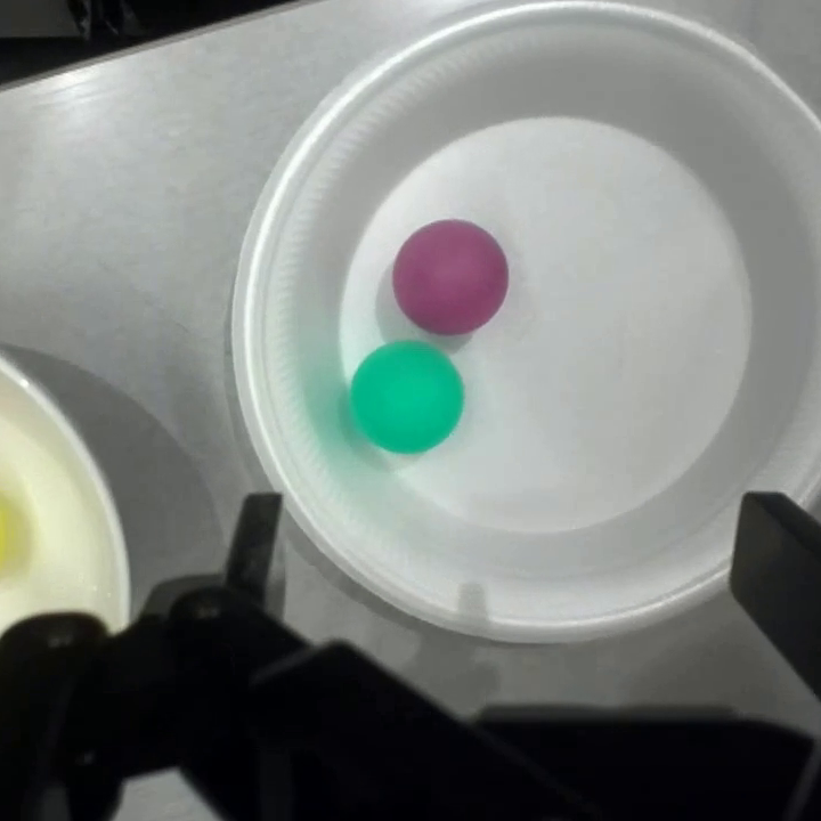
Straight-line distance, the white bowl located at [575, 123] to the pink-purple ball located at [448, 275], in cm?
8
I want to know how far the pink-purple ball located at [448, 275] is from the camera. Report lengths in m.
0.28
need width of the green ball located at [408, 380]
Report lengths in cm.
4
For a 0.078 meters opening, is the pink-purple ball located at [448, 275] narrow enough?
Yes.
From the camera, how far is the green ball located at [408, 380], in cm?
29
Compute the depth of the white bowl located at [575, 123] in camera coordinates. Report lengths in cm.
30
